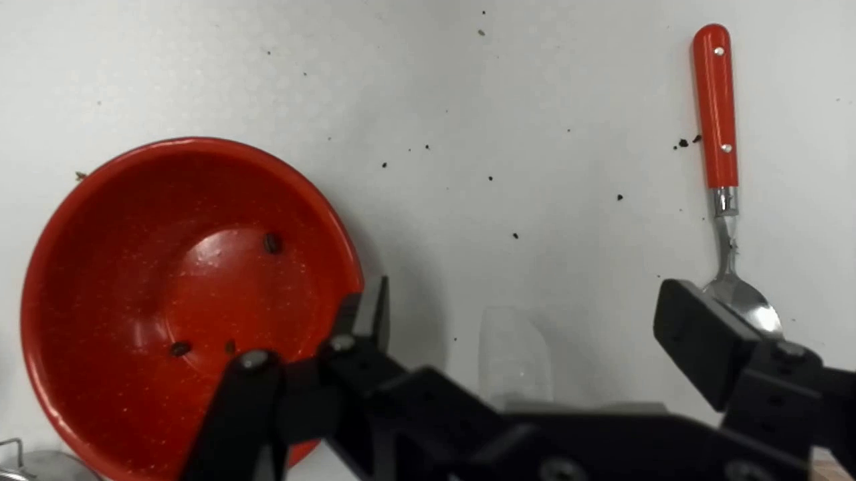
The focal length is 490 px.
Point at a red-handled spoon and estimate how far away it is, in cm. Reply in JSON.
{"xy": [719, 113], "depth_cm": 25.2}
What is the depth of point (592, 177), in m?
0.269
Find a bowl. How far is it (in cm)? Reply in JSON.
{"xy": [200, 294], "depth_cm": 28.5}
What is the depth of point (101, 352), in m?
0.262
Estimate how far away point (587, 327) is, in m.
0.268
